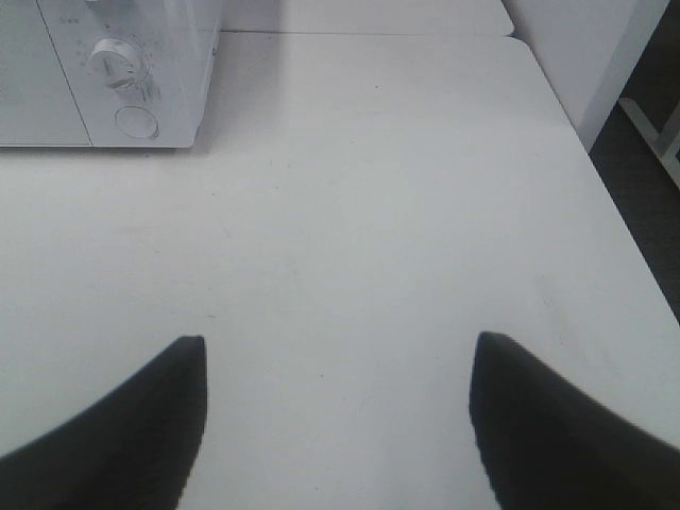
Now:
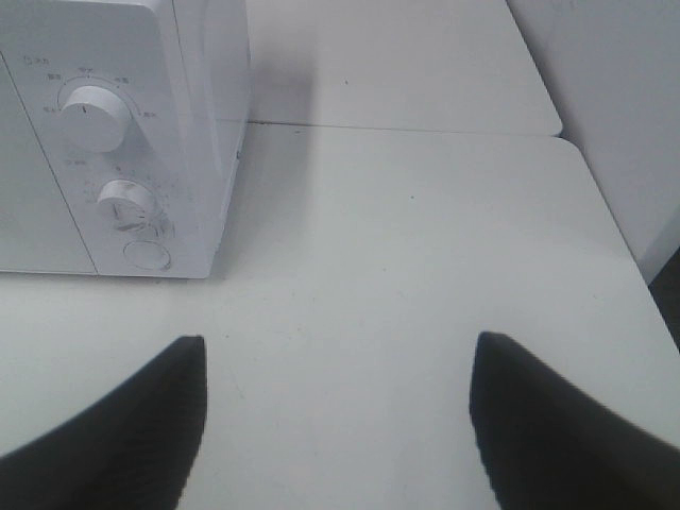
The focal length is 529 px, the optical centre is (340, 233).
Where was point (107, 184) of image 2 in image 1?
[98, 43]
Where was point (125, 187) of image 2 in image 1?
[114, 43]
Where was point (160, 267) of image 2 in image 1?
[149, 135]
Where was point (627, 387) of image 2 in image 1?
[563, 219]
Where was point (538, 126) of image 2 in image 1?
[491, 28]
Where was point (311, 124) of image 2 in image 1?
[282, 31]
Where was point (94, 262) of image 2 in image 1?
[88, 133]
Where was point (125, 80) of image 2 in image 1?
out of view
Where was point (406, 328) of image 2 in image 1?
[372, 184]
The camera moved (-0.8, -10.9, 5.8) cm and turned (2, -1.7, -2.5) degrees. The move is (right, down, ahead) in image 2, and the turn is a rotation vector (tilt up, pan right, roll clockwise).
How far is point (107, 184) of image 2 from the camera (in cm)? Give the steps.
In image 1: (98, 43)
Lens distortion: small
With the camera's turn undone = (98, 43) rotated by (-2, 1.7, 2.5) degrees = (127, 56)
Shift in y = 56 - 184 = -128 px
Pixels from centre = 56 - 233 = -177 px
Depth = (focal length * move down - pixels from centre * move ahead) / shift = (529 * (-10.9) - (-177) * 5.8) / (-128) = (-5766.1 - (-1026.6)) / (-128) = -4739.5 / (-128) = 37.0 cm
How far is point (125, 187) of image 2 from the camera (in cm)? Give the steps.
In image 1: (114, 43)
Lens distortion: small
With the camera's turn undone = (114, 43) rotated by (-2, 1.7, 2.5) degrees = (143, 57)
Shift in y = 57 - 187 = -130 px
Pixels from centre = 57 - 233 = -176 px
Depth = (focal length * move down - pixels from centre * move ahead) / shift = (529 * (-10.9) - (-176) * 5.8) / (-130) = (-5766.1 - (-1020.8)) / (-130) = -4745.3 / (-130) = 36.5 cm
